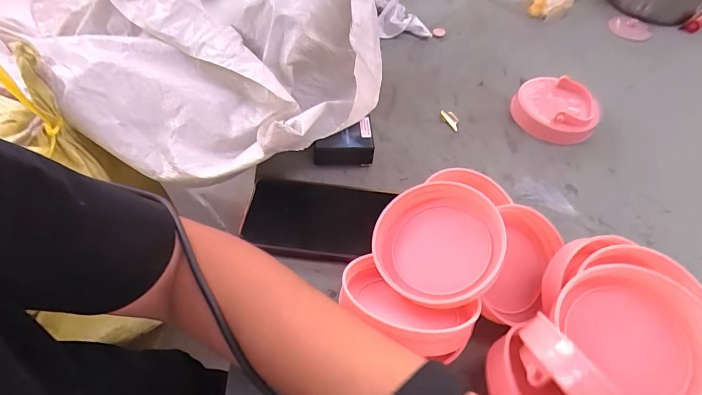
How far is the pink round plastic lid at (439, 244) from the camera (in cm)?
30.3
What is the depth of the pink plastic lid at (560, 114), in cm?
45.1
